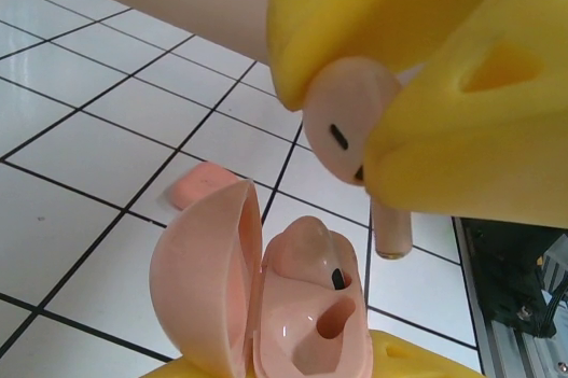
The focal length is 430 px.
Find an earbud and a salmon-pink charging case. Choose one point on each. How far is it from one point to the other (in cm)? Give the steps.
Earbud: pixel (306, 255), depth ≈ 8.5 cm
Salmon-pink charging case: pixel (285, 312), depth ≈ 7.7 cm
Gap in the image plane ≈ 1.0 cm
Depth gap = 8.5 - 7.7 = 0.8 cm
Straight-line distance = √(gap in the image plane² + depth gap²) = √(1.0² + 0.8²) = 1.3 cm
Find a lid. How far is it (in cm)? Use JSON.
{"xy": [208, 253], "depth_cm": 6.9}
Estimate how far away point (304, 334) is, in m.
0.08
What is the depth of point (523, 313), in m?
0.38
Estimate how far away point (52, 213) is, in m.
0.30
